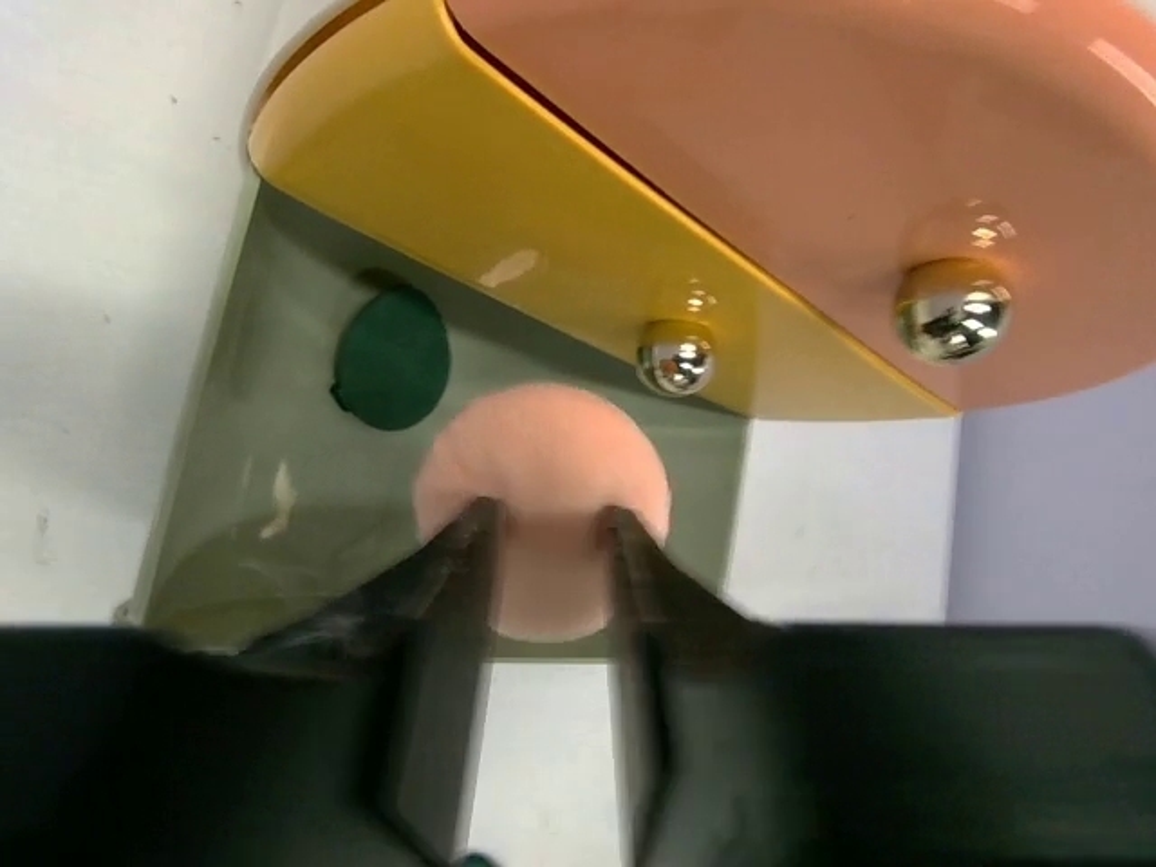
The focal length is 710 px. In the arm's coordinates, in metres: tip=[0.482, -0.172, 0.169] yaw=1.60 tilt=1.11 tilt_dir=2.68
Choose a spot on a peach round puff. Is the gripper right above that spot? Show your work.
Peach round puff: pixel (542, 479)
Where the gripper would land: (549, 519)
Offset right in the picture ~ -0.008 m
Offset up in the picture ~ 0.009 m
Picture right, in the arm's axes = (cos(yaw), sin(yaw)) = (cos(1.60), sin(1.60)) = (-0.029, 1.000)
Picture up, in the arm's axes = (-sin(yaw), cos(yaw)) = (-1.000, -0.029)
Move = offset right * picture right + offset up * picture up = -0.008 * (-0.029, 1.000) + 0.009 * (-1.000, -0.029) = (-0.009, -0.008) m
Target = tip + move = (0.482, -0.172) + (-0.009, -0.008) = (0.473, -0.180) m
Length of the move = sqrt((-0.009)**2 + (-0.008)**2) = 0.012 m
Lined up (within 0.02 m)? 0.012 < 0.02, so yes
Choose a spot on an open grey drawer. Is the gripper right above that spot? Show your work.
Open grey drawer: pixel (235, 506)
Where the gripper would land: (549, 519)
Offset right in the picture ~ -0.025 m
Offset up in the picture ~ -0.002 m
Picture right, in the arm's axes = (cos(yaw), sin(yaw)) = (cos(1.60), sin(1.60)) = (-0.029, 1.000)
Picture up, in the arm's axes = (-sin(yaw), cos(yaw)) = (-1.000, -0.029)
Move = offset right * picture right + offset up * picture up = -0.025 * (-0.029, 1.000) + (-0.002) * (-1.000, -0.029) = (0.003, -0.025) m
Target = tip + move = (0.482, -0.172) + (0.003, -0.025) = (0.485, -0.197) m
Length of the move = sqrt(0.003**2 + (-0.025)**2) = 0.025 m
Lined up (within 0.02 m)? 0.025 >= 0.02, so no
